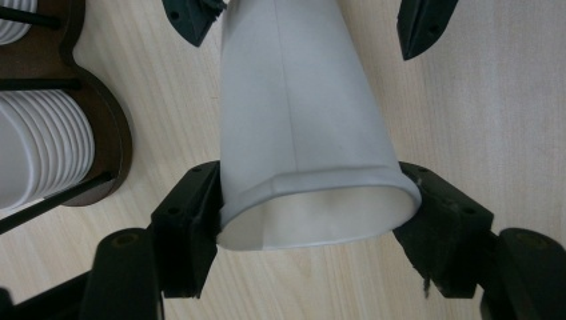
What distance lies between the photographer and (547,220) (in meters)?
0.175

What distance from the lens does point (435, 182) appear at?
78mm

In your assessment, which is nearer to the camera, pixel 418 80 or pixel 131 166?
pixel 418 80

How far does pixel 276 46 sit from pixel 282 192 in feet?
0.136

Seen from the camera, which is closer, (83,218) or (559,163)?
(559,163)

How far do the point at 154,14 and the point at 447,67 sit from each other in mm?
178

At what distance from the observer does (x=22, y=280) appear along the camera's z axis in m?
0.267

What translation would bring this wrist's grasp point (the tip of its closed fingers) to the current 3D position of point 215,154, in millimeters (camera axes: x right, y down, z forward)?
(-56, -12, 85)

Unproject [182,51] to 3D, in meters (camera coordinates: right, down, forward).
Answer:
(-0.064, -0.069, 0.183)

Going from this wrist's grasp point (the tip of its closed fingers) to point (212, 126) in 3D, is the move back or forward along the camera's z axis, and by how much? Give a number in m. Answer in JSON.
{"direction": "forward", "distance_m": 0.080}

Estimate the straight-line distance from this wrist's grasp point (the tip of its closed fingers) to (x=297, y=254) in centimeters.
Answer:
11.4

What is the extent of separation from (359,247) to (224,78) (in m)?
0.161

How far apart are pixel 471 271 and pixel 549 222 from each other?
6.34 inches

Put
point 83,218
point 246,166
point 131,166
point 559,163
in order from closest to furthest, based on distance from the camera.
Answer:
point 246,166 → point 559,163 → point 131,166 → point 83,218

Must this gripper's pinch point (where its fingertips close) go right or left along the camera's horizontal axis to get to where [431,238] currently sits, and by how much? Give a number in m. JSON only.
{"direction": "right", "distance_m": 0.028}

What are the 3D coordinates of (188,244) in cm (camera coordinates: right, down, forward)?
(-2.0, 1.8, 6.3)

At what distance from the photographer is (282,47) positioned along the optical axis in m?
0.075

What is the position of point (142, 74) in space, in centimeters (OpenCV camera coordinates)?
(-9.3, -5.7, 19.1)

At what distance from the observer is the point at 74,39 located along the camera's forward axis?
0.620 ft

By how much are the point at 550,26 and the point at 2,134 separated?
286 millimetres

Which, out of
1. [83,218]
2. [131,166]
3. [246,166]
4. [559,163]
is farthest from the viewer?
[83,218]

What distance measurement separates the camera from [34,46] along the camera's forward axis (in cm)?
18.4

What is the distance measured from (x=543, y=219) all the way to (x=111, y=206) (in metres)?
0.298

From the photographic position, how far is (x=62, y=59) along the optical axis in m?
0.186

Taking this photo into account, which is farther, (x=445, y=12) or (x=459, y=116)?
(x=459, y=116)

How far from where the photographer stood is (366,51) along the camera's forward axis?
16.6 cm

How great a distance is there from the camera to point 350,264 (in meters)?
0.206
